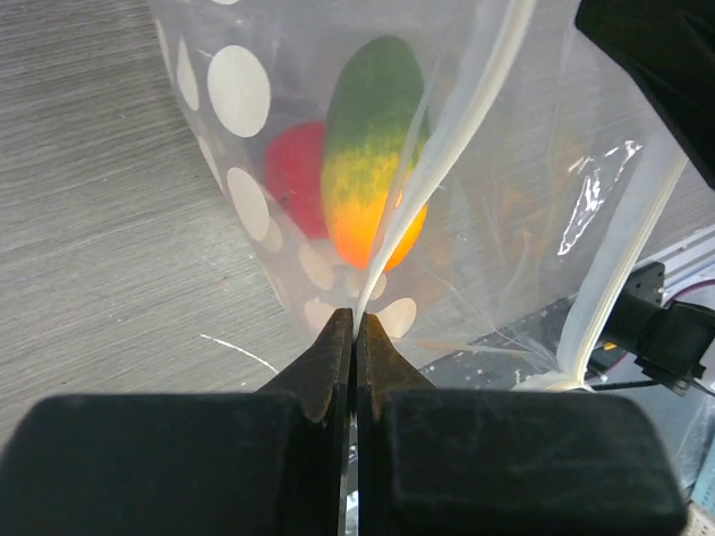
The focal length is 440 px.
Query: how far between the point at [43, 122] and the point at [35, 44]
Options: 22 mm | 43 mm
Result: 43 mm
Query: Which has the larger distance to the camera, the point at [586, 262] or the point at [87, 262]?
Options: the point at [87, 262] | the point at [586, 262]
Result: the point at [586, 262]
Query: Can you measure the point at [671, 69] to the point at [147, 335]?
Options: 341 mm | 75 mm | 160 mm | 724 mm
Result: 341 mm
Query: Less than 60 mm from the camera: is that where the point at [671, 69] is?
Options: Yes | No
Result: No
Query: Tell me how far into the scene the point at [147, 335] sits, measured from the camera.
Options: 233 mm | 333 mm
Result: 333 mm
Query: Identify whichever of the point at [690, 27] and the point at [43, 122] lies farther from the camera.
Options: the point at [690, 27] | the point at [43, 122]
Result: the point at [43, 122]
